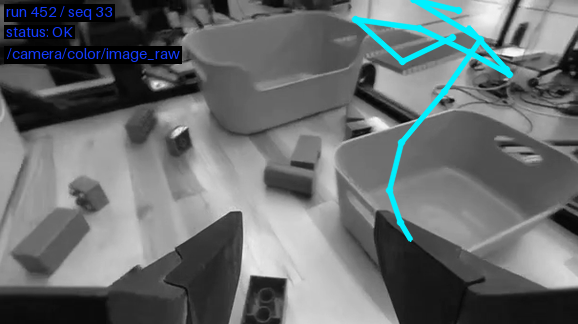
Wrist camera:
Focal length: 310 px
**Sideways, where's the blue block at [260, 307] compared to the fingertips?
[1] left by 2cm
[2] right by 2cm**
[1] left by 2cm

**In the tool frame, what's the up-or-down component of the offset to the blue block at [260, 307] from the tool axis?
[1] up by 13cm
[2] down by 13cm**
[2] down by 13cm

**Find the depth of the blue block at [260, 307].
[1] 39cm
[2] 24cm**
[2] 24cm

